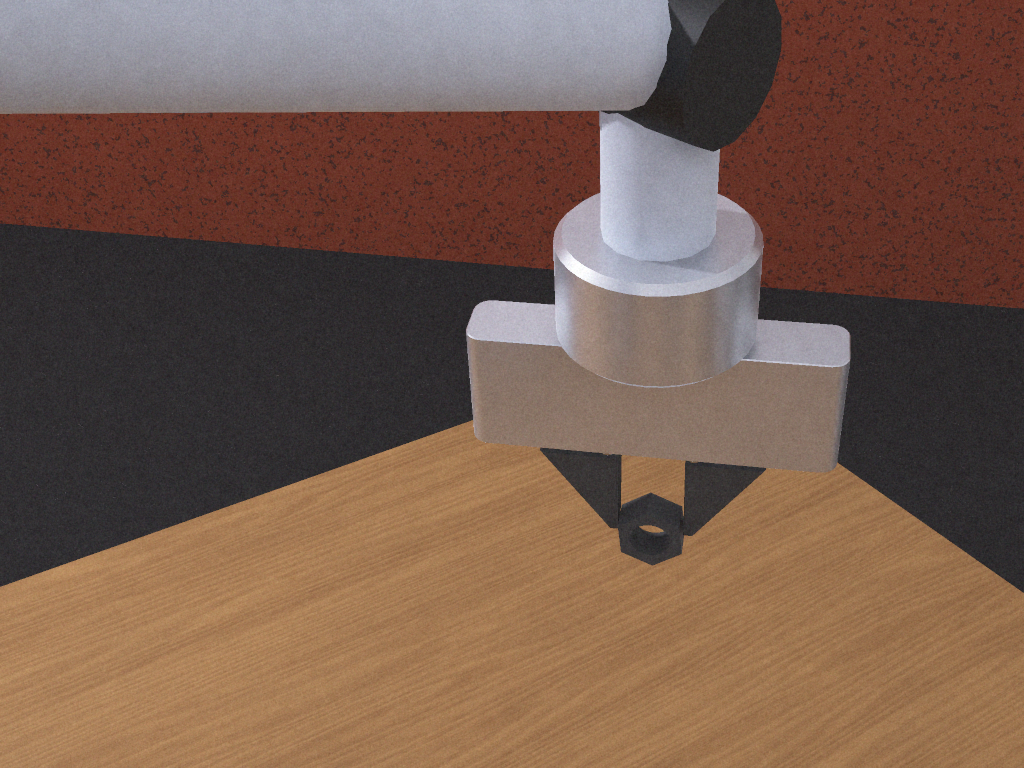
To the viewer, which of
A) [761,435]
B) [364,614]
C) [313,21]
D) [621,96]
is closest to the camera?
[313,21]

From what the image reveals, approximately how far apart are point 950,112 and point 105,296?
1555 mm

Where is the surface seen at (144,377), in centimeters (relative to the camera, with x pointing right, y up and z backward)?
(-61.6, 1.1, -232.9)

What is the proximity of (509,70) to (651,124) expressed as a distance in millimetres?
85

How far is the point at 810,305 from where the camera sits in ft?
8.586

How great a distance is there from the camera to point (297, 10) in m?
0.310

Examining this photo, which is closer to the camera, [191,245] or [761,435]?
[761,435]

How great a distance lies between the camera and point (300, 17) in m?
0.311

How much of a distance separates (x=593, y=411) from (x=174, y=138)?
2257 mm

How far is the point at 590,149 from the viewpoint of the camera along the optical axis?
255.6 cm

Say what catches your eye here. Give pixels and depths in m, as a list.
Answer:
- nut (646,541): 0.591 m

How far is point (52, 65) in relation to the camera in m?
0.270

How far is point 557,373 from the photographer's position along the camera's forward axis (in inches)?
20.73

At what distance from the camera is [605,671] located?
85.6 cm

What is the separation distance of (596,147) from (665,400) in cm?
207.8

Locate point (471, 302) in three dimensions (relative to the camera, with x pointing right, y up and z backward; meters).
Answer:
(-0.075, 0.151, -2.580)

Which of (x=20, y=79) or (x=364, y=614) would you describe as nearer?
(x=20, y=79)

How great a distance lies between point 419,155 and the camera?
2600mm
